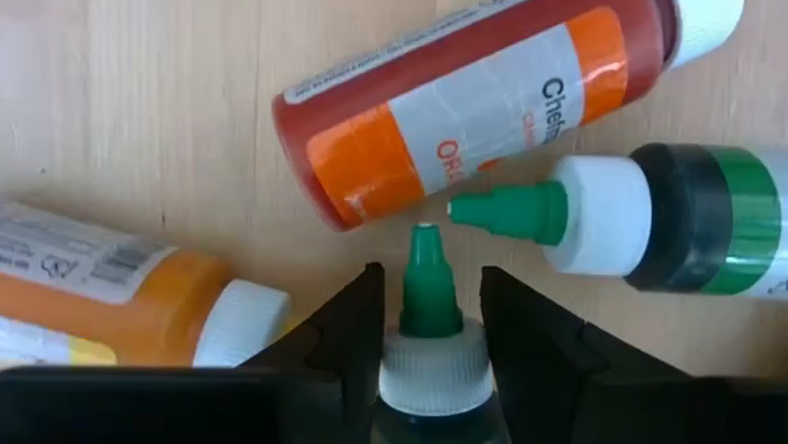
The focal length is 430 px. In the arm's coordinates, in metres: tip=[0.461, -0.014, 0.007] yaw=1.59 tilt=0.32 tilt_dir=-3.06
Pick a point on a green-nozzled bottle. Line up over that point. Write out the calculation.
Green-nozzled bottle: at (425, 297)
Going straight down, the gripper lands at: (430, 284)
Error right in the picture ≈ -0.002 m
Error up in the picture ≈ -0.001 m
Picture right, in the arm's axes = (cos(yaw), sin(yaw)) = (cos(1.59), sin(1.59)) = (-0.019, 1.000)
Picture up, in the arm's axes = (-sin(yaw), cos(yaw)) = (-1.000, -0.019)
Move = error right * picture right + error up * picture up = -0.002 * (-0.019, 1.000) + (-0.001) * (-1.000, -0.019) = (0.001, -0.002) m
Goal = tip + move = (0.461, -0.014) + (0.001, -0.002) = (0.462, -0.016) m
Distance to move = sqrt(0.001^2 + (-0.002)^2) = 0.002 m
Lined up before moving (within 0.02 m)? 0.002 < 0.02, so yes
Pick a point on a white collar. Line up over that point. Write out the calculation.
White collar: at (600, 216)
Going straight down, the gripper lands at: (430, 284)
Error right in the picture ≈ 0.033 m
Error up in the picture ≈ 0.018 m
Picture right, in the arm's axes = (cos(yaw), sin(yaw)) = (cos(1.59), sin(1.59)) = (-0.019, 1.000)
Picture up, in the arm's axes = (-sin(yaw), cos(yaw)) = (-1.000, -0.019)
Move = error right * picture right + error up * picture up = 0.033 * (-0.019, 1.000) + 0.018 * (-1.000, -0.019) = (-0.019, 0.033) m
Goal = tip + move = (0.461, -0.014) + (-0.019, 0.033) = (0.442, 0.019) m
Distance to move = sqrt((-0.019)^2 + 0.033^2) = 0.038 m
Lined up before moving (within 0.02 m)? 0.038 >= 0.02, so no
